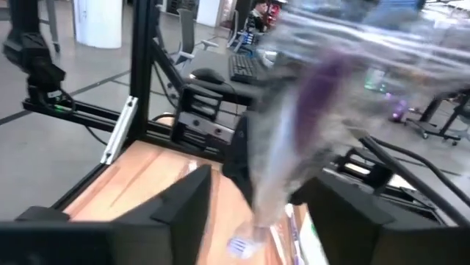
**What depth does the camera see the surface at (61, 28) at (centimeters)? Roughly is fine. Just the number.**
408

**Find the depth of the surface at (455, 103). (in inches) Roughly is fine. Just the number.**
173

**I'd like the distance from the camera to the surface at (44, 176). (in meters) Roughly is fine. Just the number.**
1.51

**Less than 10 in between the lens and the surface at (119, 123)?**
No

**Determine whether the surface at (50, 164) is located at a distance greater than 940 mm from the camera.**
Yes

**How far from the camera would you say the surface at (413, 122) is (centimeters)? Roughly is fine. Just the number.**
408

